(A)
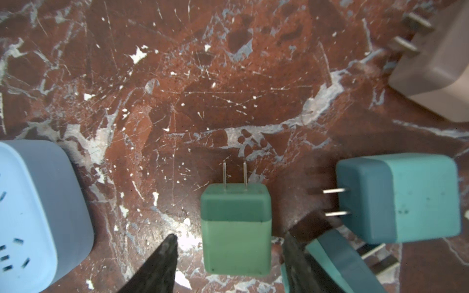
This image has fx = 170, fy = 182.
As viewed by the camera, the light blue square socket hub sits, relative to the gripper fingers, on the left.
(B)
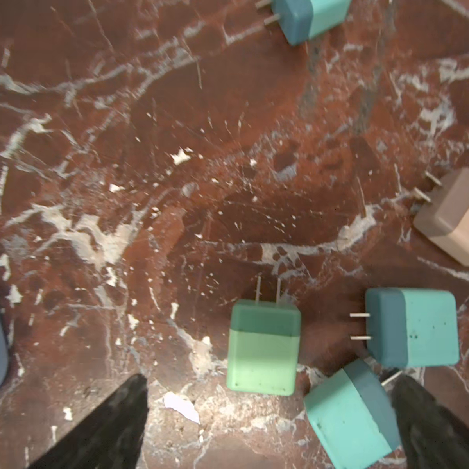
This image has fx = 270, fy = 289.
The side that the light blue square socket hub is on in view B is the right.
